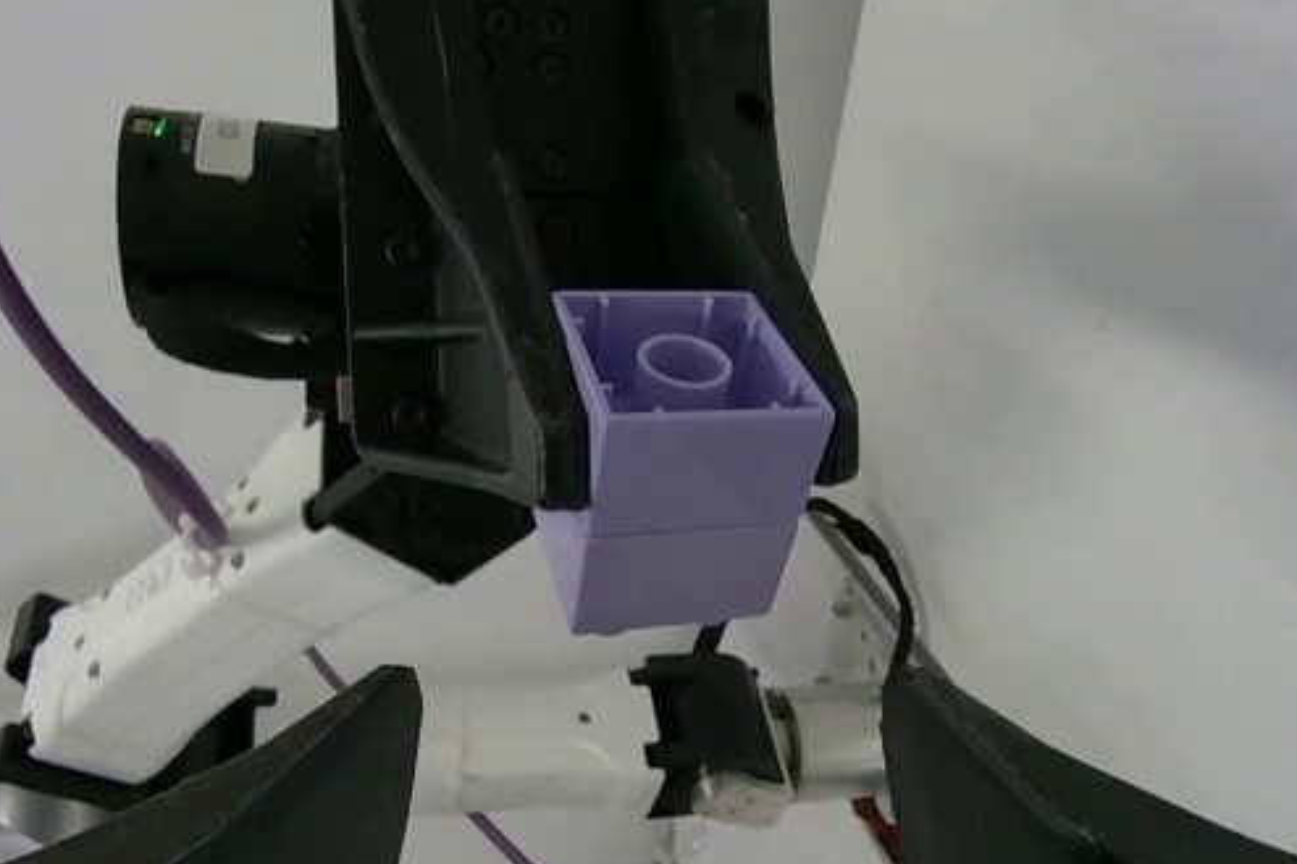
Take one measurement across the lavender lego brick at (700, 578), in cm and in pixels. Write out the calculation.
Actual size ~ 3.3 cm
Edge pixels: (556, 573), (779, 581)
Size in pixels = sqrt((779 - 556)**2 + (581 - 573)**2) = 223 px
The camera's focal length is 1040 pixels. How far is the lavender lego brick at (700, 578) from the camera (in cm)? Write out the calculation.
Distance = focal length * actual size / size in pixels = 1040 * 3.3 / 223 = 15.4 cm
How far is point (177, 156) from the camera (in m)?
0.248
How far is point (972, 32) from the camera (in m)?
0.533
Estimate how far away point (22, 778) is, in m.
0.389
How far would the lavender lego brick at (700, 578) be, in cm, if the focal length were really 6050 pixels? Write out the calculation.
Distance = focal length * actual size / size in pixels = 6050 * 3.3 / 223 = 89.5 cm
